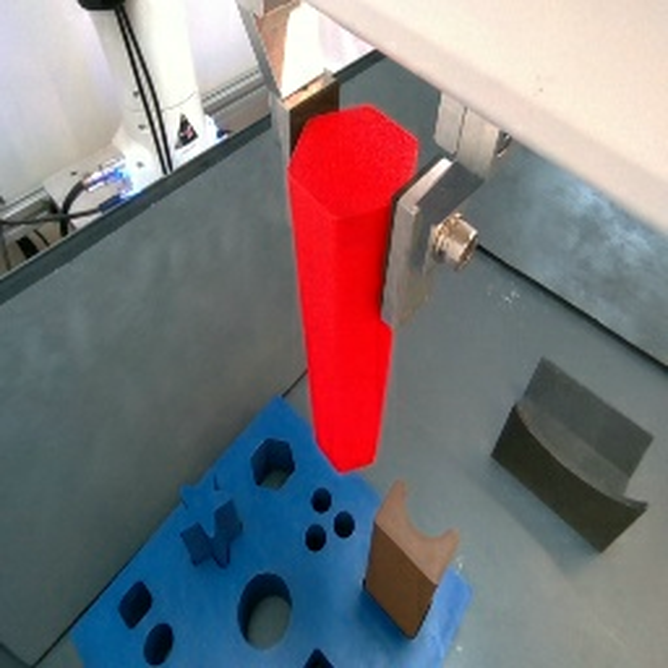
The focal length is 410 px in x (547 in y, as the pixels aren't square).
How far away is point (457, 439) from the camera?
0.458 meters

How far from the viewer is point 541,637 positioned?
14.04 inches

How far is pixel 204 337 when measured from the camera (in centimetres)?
43.3

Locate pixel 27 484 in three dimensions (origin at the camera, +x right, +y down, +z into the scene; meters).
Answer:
(-0.254, 0.094, 0.344)

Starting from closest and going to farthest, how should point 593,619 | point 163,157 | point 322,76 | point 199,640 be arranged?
point 322,76
point 199,640
point 593,619
point 163,157

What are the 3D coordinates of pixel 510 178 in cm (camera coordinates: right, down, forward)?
(27.1, -17.5, 59.8)

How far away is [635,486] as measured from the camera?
0.427 m

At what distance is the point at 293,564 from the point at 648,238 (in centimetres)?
52.3

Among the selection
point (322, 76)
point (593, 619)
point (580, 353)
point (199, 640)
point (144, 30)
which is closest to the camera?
point (322, 76)

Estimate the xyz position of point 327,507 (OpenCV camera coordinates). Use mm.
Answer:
(1, 124, 394)

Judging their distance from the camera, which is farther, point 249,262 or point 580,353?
point 580,353

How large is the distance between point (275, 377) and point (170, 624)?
0.217 m

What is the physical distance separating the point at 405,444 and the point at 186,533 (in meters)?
0.244

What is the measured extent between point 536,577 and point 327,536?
0.204m

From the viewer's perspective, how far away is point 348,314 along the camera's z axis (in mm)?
150

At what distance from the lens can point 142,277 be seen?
40.1 centimetres

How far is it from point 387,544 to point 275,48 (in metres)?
0.222

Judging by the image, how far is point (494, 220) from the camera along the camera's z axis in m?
0.604

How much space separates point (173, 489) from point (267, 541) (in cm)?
12.0

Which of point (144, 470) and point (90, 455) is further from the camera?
point (144, 470)

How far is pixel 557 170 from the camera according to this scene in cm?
56.7

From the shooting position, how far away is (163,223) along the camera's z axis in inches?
16.27

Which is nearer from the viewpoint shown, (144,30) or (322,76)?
(322,76)
